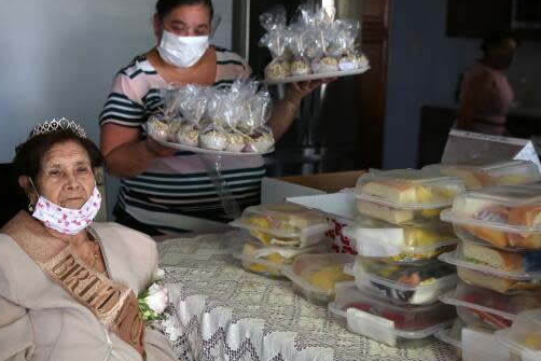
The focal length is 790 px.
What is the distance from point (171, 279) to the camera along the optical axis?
5.46 ft

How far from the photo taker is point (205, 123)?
188cm

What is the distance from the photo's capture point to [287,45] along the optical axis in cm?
218

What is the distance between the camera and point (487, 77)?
4763mm

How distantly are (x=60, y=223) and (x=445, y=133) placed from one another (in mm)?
4852

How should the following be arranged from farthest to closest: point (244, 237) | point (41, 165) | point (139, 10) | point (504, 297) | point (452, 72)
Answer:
point (452, 72) > point (139, 10) > point (244, 237) > point (41, 165) > point (504, 297)

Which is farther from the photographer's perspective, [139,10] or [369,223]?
[139,10]

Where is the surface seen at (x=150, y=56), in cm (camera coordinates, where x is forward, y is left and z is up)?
(224, 34, 35)

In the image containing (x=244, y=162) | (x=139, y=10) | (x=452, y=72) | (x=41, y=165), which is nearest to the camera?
(x=41, y=165)

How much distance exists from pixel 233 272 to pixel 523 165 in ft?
2.15

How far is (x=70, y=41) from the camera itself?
12.8ft

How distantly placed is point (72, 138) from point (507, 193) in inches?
32.7

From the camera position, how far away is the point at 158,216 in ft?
7.18

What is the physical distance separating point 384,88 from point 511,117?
910mm

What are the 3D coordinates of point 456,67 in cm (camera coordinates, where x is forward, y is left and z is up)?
(660, -156, 95)

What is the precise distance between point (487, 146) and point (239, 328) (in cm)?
84

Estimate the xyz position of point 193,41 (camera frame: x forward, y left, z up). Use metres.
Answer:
(2.15, 0.21, 0.38)

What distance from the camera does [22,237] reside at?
4.78ft

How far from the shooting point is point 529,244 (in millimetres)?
1183

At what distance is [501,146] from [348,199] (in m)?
0.48

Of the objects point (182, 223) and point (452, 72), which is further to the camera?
point (452, 72)

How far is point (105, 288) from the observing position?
1.49m

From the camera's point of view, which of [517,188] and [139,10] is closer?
[517,188]
